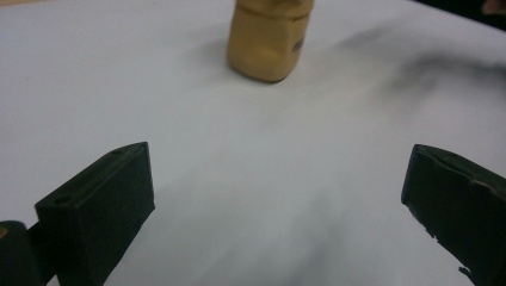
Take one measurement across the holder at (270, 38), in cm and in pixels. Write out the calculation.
Physical span: about 6.6 cm
Opposite edges: (231, 28), (302, 44)
Span in the image = sqrt((302 - 231)^2 + (44 - 28)^2) = 73 px
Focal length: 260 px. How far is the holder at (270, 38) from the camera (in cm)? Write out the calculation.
Depth = focal length * physical span / span in the image = 260 * 6.6 / 73 = 23.5 cm
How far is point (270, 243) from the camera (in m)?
0.140
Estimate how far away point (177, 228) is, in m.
0.140
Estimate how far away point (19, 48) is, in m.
0.235
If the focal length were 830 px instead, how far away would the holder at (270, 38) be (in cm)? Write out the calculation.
Depth = focal length * physical span / span in the image = 830 * 6.6 / 73 = 75.0 cm
